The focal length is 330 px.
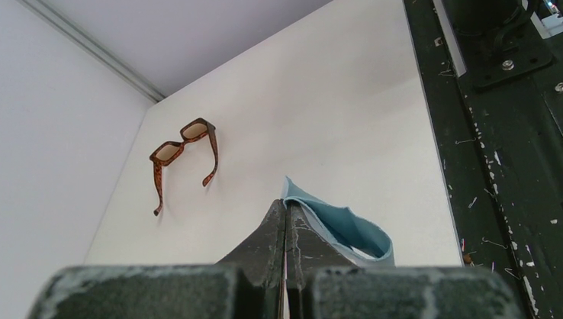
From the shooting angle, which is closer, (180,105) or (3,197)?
(3,197)

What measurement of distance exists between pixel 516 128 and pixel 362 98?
190mm

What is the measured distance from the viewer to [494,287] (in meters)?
0.032

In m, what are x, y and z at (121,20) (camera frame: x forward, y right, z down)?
(0.764, -0.363, -0.316)

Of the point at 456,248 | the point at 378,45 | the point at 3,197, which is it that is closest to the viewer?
the point at 456,248

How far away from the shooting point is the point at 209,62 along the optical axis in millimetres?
835

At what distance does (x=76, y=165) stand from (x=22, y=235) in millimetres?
174

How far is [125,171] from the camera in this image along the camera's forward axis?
78.8 centimetres

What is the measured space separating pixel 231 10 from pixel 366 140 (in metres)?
0.485

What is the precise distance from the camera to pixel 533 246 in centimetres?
24.3

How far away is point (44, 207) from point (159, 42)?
17.34 inches

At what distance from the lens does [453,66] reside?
1.262 feet

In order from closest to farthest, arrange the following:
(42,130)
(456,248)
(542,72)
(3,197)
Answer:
(456,248) < (542,72) < (3,197) < (42,130)

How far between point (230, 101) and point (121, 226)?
33.1 centimetres

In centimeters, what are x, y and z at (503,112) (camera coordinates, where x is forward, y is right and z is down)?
(31.2, 21.6, -4.6)

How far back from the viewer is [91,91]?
80.0 centimetres

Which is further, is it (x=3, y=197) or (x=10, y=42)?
(x=10, y=42)

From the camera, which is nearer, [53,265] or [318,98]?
[318,98]

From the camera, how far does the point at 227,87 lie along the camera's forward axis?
27.55 inches

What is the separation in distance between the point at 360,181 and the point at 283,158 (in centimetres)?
13.6

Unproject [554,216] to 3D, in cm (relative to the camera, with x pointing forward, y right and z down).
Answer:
(24.5, 21.2, 4.4)

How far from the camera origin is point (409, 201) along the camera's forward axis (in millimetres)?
326

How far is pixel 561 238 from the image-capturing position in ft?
0.771
